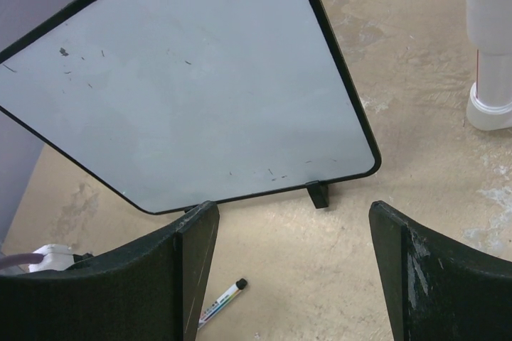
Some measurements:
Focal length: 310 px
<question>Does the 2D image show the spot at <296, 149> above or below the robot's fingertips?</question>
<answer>above</answer>
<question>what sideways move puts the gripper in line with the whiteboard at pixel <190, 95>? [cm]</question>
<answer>left by 7.9 cm</answer>
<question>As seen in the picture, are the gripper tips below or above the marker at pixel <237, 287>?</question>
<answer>above</answer>
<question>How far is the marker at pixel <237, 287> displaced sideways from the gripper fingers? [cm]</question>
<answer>left by 6.0 cm</answer>
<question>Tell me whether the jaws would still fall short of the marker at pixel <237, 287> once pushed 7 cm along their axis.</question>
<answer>no</answer>
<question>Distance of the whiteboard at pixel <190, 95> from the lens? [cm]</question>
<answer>23.4 cm</answer>
